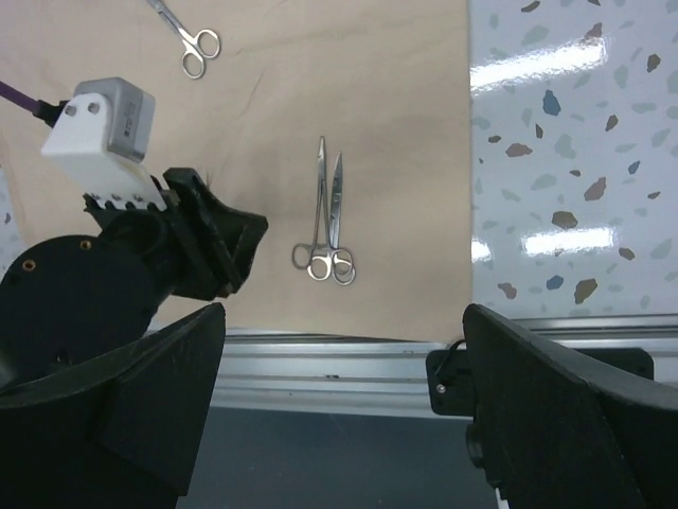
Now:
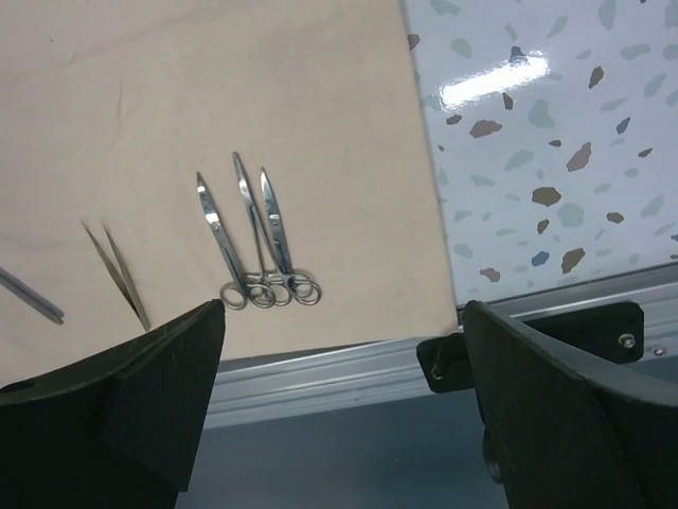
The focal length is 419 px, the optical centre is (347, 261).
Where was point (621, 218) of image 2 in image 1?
[632, 256]
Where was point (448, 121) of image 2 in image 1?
[490, 139]
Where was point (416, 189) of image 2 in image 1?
[455, 192]
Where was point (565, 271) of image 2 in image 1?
[577, 302]
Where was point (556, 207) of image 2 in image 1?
[573, 232]
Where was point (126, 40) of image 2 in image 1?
[278, 44]
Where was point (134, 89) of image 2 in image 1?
[270, 77]
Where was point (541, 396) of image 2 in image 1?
on the gripper
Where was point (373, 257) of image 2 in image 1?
[407, 248]
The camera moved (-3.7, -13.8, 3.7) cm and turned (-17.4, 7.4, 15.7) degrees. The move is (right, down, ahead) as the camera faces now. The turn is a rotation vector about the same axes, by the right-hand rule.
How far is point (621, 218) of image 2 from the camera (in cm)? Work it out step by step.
Match in image 1: (632, 256)
Lens distortion: small
Without the rotation = (632, 256) rotated by (17.4, -7.4, -15.7) degrees = (548, 59)
Parallax in y = 59 - 218 = -159 px
Pixels from centre = 59 - 261 = -202 px
Depth = (focal length * move down - pixels from centre * move ahead) / parallax = (419 * (-13.8) - (-202) * 3.7) / (-159) = (-5782.2 - (-747.4)) / (-159) = -5034.8 / (-159) = 31.7 cm
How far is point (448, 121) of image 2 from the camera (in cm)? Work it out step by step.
Match in image 1: (490, 139)
Lens distortion: small
Without the rotation = (490, 139) rotated by (17.4, -7.4, -15.7) degrees = (389, -43)
Parallax in y = -43 - 121 = -164 px
Pixels from centre = -43 - 261 = -304 px
Depth = (focal length * move down - pixels from centre * move ahead) / parallax = (419 * (-13.8) - (-304) * 3.7) / (-164) = (-5782.2 - (-1124.8)) / (-164) = -4657.4 / (-164) = 28.4 cm
